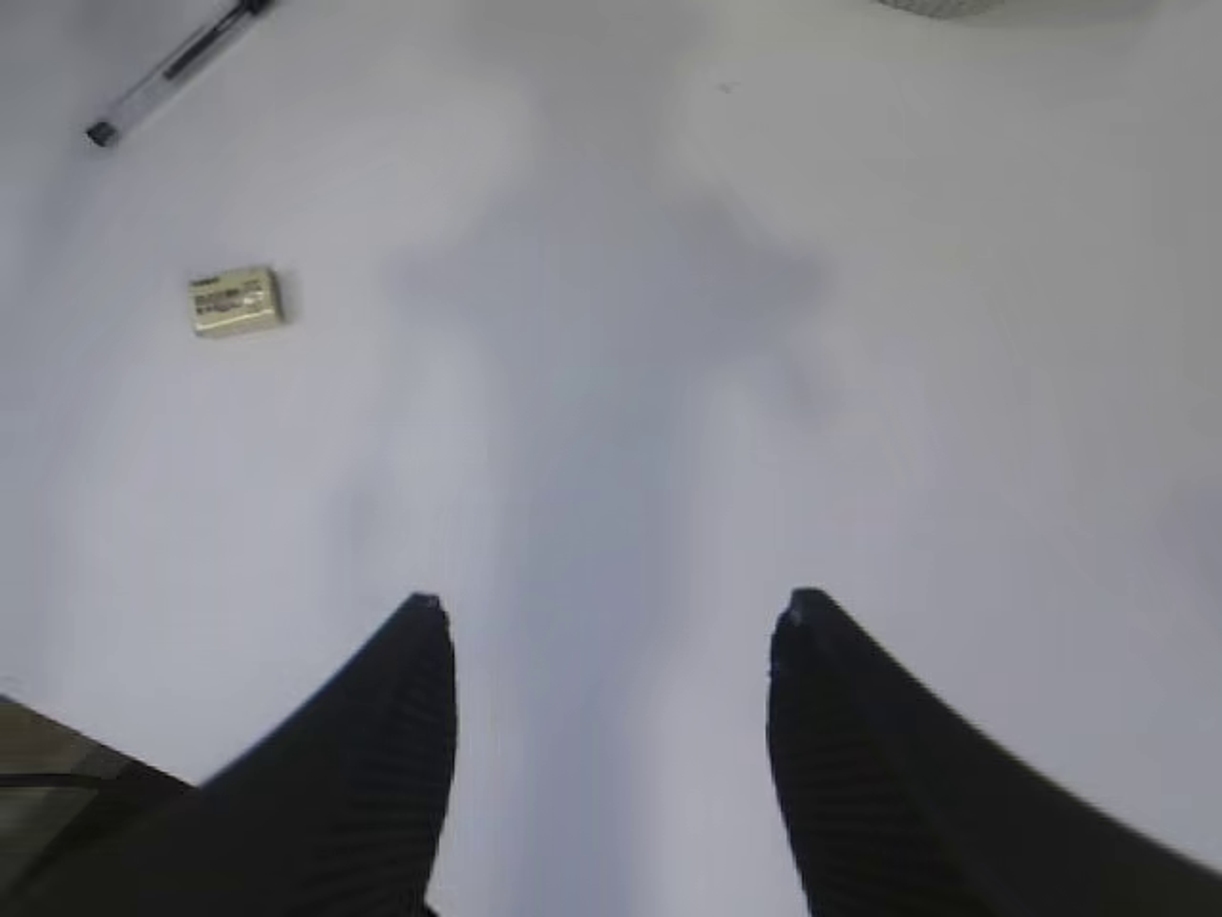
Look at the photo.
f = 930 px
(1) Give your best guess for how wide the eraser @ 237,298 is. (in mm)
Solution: 35 mm.
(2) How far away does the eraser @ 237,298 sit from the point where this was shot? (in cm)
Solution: 36.9 cm.
